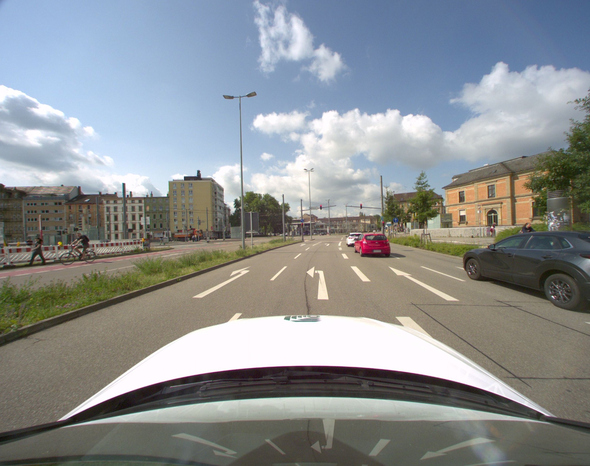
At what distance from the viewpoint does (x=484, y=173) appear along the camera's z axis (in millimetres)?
44612

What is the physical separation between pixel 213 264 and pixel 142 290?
4.22m

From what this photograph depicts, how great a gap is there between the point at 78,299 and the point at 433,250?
17817 mm

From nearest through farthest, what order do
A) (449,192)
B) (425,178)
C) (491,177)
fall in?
(425,178)
(491,177)
(449,192)

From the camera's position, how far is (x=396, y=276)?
24.1ft

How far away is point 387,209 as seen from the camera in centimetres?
2828

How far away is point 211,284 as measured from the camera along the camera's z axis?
654 centimetres

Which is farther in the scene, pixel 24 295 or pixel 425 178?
pixel 425 178

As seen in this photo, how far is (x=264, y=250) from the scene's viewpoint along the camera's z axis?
57.3ft

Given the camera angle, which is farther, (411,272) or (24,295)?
(411,272)

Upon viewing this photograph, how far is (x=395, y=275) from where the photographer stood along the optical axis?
7.67 meters

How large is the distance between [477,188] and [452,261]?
151ft

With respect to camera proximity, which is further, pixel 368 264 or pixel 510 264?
pixel 368 264

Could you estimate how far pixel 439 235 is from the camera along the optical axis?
35.0m

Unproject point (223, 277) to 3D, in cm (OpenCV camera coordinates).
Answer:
(-256, 155, 751)

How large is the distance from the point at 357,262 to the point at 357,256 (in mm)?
2943

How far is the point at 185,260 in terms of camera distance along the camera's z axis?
10564 millimetres

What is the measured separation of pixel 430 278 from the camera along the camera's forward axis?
715 cm

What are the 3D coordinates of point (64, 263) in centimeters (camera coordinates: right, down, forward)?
(-1433, 194, 1351)

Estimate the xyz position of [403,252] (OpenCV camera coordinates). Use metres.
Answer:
(7.29, 1.44, 15.48)

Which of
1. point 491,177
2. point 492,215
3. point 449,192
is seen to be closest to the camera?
point 491,177

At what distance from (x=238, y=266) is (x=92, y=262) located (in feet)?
36.7

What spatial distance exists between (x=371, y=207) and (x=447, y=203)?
26.7 meters
